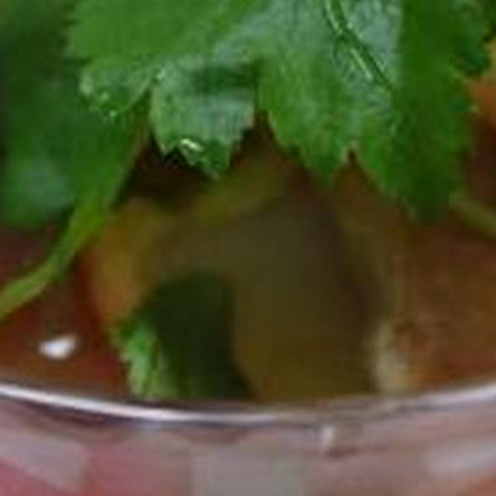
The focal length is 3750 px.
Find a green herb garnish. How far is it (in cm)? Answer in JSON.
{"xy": [182, 343], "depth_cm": 34.0}
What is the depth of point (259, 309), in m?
0.34
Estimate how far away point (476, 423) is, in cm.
31.5
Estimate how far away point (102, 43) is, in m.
0.33
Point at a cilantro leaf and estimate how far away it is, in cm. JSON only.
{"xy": [302, 40], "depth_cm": 32.7}
